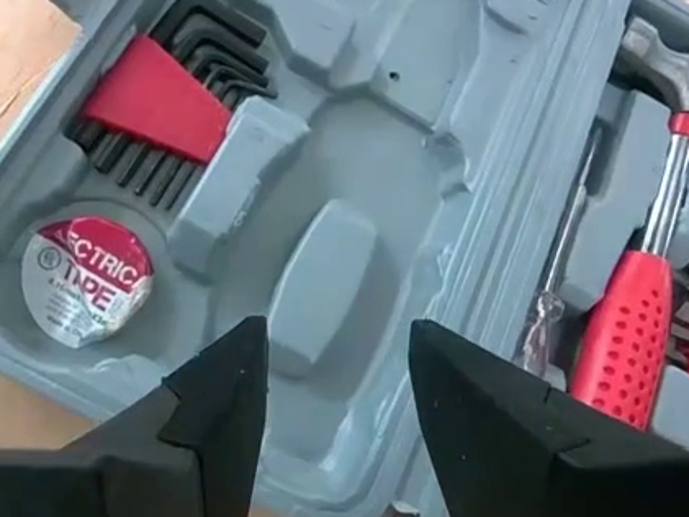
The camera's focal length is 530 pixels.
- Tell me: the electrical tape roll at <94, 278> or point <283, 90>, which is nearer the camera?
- the electrical tape roll at <94, 278>
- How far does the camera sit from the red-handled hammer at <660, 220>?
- ~180 mm
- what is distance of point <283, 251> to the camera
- ~158 mm
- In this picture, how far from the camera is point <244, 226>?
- ~155 mm
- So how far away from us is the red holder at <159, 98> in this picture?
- ~141 mm
